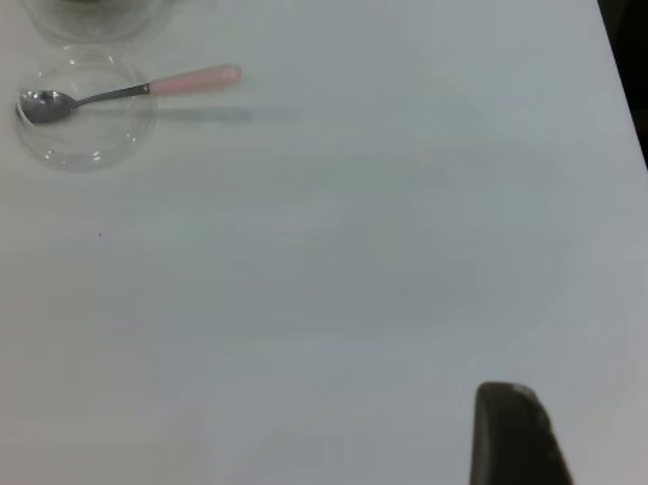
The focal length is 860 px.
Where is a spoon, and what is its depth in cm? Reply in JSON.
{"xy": [44, 108], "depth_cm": 55.3}
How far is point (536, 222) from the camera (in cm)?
52.4
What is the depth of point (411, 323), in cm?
49.1
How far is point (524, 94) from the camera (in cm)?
57.0
